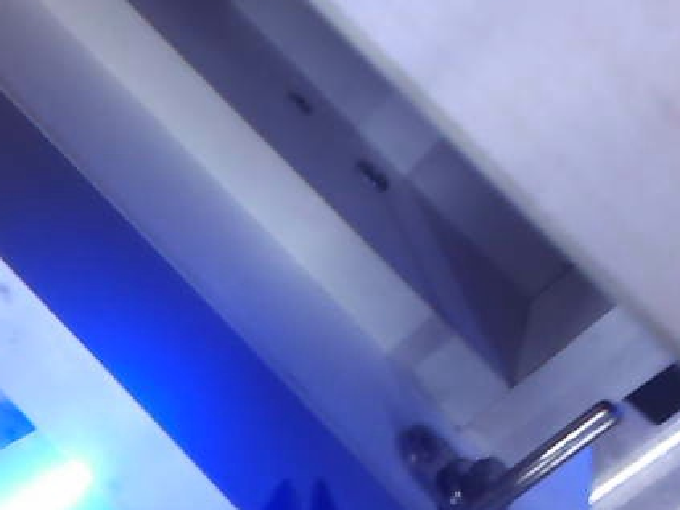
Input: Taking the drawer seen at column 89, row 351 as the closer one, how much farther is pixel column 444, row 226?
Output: about 0.103m
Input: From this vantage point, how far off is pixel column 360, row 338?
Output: about 0.190m
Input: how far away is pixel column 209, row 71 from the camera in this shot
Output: about 0.195m
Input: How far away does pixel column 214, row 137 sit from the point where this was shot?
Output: about 0.192m
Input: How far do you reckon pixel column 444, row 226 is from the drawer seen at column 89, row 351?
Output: about 0.130m
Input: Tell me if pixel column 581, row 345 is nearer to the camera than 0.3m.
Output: yes
